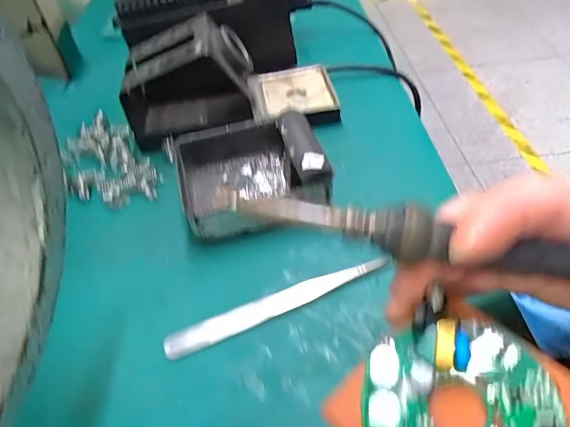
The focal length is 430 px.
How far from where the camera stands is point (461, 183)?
1.382m

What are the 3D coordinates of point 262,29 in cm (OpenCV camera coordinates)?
(-2.0, -16.3, 38.0)

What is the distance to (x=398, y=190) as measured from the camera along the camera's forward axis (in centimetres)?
44.5

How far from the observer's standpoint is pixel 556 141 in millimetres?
1408

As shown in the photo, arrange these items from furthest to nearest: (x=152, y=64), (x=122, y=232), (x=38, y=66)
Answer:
(x=38, y=66)
(x=152, y=64)
(x=122, y=232)

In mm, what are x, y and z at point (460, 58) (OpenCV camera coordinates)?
(730, -646, 1784)

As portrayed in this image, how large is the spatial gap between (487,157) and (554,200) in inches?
53.09

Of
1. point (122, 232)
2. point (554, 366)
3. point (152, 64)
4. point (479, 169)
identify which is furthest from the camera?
point (479, 169)

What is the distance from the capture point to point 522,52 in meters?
1.777

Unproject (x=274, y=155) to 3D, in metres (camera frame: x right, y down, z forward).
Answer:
(-0.008, -0.043, 0.313)

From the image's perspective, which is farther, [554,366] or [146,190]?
[146,190]

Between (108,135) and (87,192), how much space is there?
6.4 cm

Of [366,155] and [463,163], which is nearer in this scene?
[366,155]

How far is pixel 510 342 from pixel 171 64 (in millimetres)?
259

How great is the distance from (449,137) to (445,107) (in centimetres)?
19.7

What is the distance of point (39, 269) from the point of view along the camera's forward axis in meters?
0.167

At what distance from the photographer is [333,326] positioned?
0.221m

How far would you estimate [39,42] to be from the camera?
37.8cm

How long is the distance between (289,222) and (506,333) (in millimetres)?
142

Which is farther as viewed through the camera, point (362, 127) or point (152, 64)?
point (362, 127)

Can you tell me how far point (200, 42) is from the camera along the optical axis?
301mm

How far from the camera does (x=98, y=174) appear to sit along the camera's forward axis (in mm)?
312

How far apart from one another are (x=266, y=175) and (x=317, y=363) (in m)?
0.140
